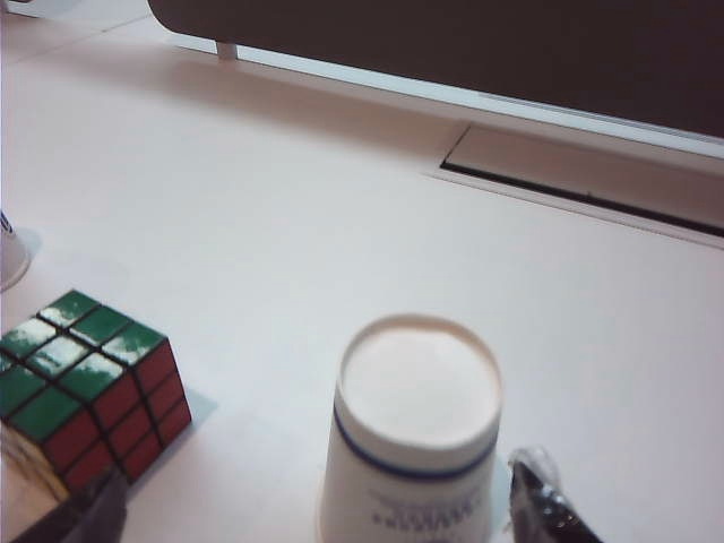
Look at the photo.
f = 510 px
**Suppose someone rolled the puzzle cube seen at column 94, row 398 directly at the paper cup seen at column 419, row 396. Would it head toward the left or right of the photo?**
Right.

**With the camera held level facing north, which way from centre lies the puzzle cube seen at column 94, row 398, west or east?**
West.

